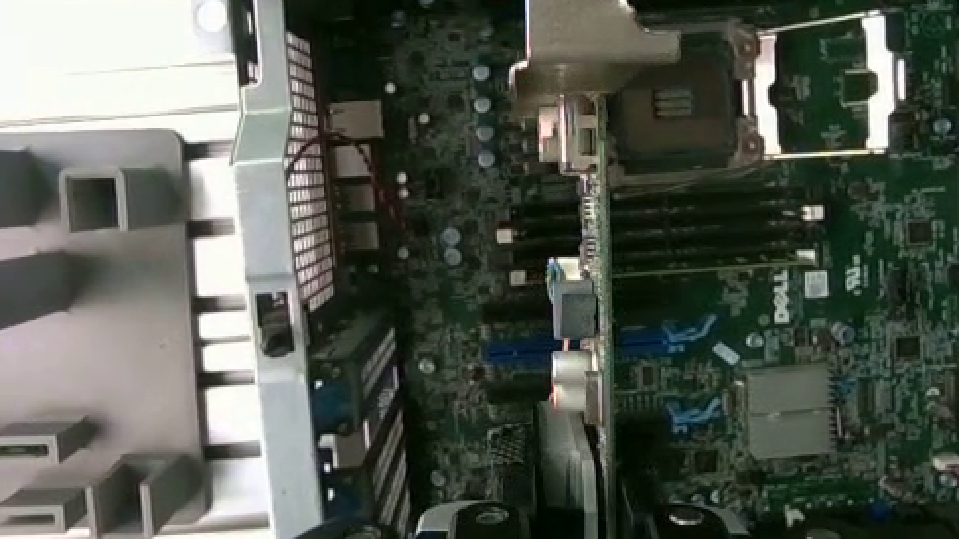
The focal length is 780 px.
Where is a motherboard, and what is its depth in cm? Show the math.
Position in the image: (782, 214)
Edges: (346, 239), (957, 203)
Apparent size = sqrt((957 - 346)^2 + (239 - 203)^2) = 612 px
Actual size ≈ 30.2 cm
Distance from the camera = focal length * actual size / apparent size = 780 * 30.2 / 612 = 38.5 cm
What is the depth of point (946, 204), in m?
0.39
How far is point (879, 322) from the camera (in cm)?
39.2
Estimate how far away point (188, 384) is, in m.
0.40
